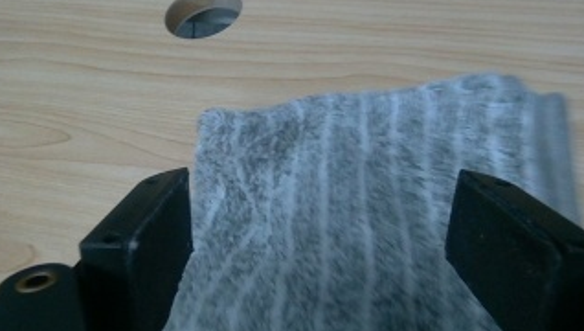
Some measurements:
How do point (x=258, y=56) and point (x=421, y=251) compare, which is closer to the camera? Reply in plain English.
Point (x=421, y=251) sits closer.
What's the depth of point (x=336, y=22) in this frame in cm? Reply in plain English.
22.9 cm or so.
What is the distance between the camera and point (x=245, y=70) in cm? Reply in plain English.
It's about 21.9 cm away.
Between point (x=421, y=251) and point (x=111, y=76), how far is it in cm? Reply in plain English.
19.5 cm
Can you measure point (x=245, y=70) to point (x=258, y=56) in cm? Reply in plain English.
About 1.2 cm.
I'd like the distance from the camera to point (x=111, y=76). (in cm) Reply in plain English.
It's about 23.1 cm away.
